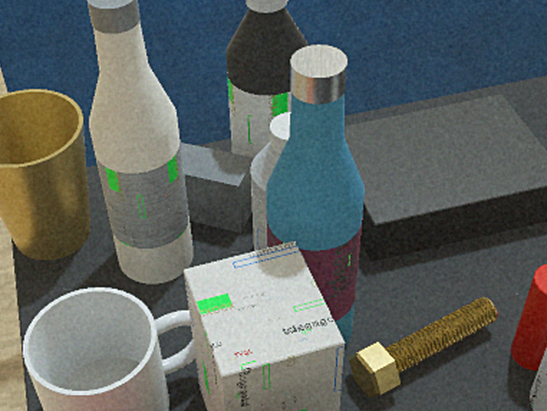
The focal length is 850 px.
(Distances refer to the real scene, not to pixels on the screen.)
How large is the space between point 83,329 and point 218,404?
0.131 metres

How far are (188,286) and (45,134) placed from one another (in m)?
0.245

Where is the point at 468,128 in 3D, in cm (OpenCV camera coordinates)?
(16.0, -6.3, 71.0)

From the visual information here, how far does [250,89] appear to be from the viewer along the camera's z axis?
2.098ft

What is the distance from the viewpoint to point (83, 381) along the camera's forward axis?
58.1 centimetres

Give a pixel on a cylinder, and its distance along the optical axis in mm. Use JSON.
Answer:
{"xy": [540, 313], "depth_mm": 550}

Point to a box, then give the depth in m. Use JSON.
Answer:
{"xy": [451, 176], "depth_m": 0.670}

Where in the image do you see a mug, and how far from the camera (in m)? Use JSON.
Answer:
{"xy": [98, 357], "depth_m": 0.592}

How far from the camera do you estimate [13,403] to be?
132.2 cm

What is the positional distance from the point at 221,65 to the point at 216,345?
0.706 meters

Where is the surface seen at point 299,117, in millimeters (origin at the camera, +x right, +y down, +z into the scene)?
(14, -48, 469)

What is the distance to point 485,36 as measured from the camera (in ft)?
3.950

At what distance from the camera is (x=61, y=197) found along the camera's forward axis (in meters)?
0.622

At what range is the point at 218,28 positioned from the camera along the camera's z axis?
1072 mm

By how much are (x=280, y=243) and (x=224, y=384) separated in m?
0.111

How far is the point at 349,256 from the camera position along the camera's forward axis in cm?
53.4

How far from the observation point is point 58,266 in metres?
0.664
